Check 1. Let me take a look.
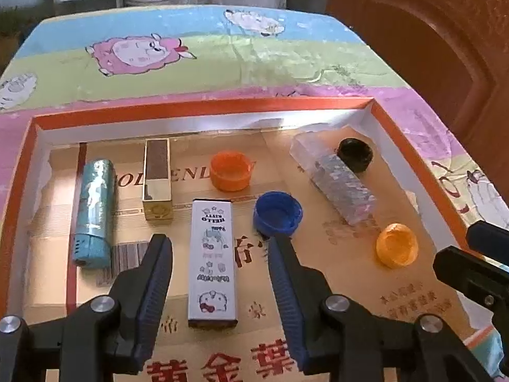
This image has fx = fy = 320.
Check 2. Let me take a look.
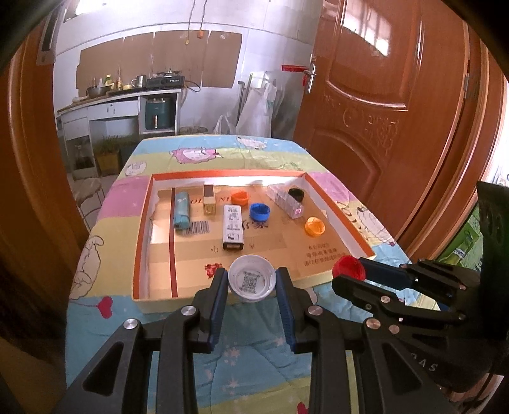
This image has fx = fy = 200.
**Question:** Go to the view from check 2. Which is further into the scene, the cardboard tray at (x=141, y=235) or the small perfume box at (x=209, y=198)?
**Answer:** small perfume box

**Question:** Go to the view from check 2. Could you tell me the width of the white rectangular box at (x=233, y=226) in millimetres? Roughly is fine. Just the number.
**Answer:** 26

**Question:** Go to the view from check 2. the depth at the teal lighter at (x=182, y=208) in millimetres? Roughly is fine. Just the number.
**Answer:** 261

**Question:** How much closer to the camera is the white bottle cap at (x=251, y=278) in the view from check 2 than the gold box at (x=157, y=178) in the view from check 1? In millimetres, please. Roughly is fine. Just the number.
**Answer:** 73

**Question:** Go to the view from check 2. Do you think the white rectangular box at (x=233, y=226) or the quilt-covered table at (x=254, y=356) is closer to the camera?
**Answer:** quilt-covered table

